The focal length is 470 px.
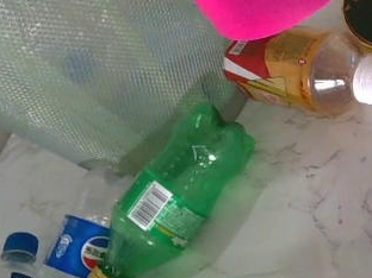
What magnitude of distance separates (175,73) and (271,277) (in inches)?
7.20

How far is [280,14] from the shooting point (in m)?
0.175

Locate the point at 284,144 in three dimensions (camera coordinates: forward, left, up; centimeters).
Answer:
(35.0, -7.5, -0.4)

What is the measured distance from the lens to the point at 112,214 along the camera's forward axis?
349mm

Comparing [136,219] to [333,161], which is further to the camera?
[136,219]

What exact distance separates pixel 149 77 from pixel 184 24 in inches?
1.89

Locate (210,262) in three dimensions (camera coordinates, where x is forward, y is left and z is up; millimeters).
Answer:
(339, -18, -89)

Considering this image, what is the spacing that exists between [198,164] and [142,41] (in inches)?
3.77

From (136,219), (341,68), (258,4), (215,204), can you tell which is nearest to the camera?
(258,4)

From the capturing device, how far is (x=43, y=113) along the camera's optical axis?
35.4cm

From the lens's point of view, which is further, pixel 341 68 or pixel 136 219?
pixel 136 219

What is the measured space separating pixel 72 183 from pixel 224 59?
0.261 m

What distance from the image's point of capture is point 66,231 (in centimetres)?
38.1

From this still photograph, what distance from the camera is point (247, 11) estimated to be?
17.7cm

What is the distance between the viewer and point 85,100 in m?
0.350

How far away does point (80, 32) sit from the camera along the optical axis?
1.041 ft

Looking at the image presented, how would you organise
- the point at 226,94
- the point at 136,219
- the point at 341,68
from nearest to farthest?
the point at 341,68, the point at 136,219, the point at 226,94

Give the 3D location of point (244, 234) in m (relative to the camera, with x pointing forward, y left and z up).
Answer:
(0.330, -0.042, -0.068)

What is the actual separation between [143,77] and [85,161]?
10.5 centimetres

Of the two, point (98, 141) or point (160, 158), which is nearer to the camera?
point (160, 158)

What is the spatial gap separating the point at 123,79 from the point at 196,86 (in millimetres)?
60

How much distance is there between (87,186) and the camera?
394 millimetres

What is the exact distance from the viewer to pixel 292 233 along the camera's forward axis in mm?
302
